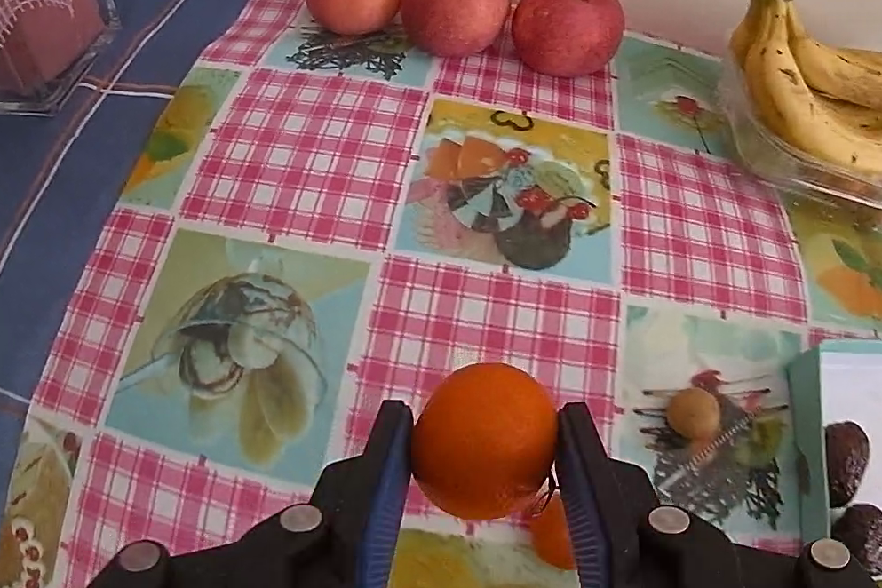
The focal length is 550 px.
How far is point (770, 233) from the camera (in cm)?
31.1
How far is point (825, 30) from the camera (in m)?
0.360
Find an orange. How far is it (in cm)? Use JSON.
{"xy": [485, 433], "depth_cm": 10.4}
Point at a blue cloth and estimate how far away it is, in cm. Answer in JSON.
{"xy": [16, 226], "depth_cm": 25.3}
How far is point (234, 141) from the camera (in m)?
0.294
